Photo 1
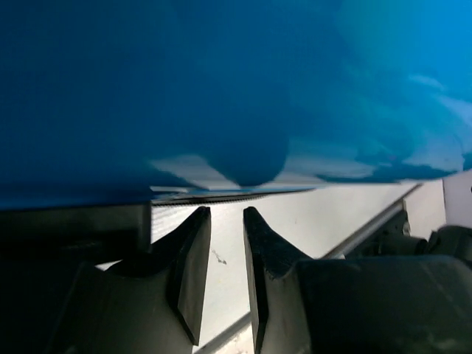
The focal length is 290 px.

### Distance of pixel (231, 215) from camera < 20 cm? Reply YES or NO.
NO

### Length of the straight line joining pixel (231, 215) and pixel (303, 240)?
12.2 cm

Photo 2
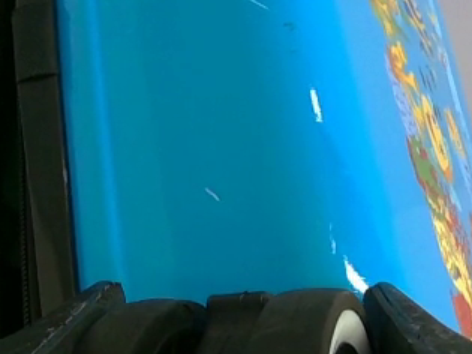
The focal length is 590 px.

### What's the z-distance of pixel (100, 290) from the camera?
13.7 cm

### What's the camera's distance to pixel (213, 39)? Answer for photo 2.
19.6 cm

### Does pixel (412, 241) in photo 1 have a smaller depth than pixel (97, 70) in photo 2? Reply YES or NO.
NO

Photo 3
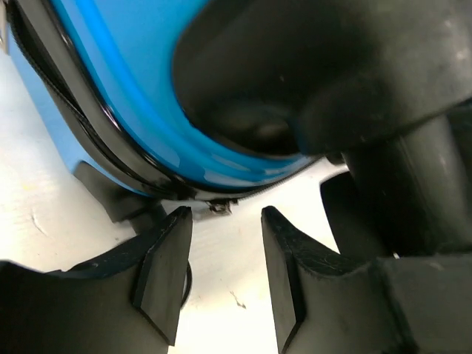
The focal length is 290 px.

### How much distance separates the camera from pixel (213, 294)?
25.4 cm

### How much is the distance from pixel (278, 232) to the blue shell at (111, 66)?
7.9 cm

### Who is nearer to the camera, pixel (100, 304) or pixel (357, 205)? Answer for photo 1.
pixel (100, 304)

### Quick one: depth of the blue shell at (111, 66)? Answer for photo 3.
8.9 cm

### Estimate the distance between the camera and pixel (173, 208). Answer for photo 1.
25.4 cm

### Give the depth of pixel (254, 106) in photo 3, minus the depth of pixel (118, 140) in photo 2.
-11.4 cm

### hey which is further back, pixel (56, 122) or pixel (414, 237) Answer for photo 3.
pixel (56, 122)

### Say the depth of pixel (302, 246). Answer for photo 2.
16.8 cm

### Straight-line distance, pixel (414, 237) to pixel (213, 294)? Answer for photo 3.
21.1 cm

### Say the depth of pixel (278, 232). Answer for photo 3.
10.7 cm

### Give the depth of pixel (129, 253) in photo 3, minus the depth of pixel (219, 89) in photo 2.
-10.2 cm

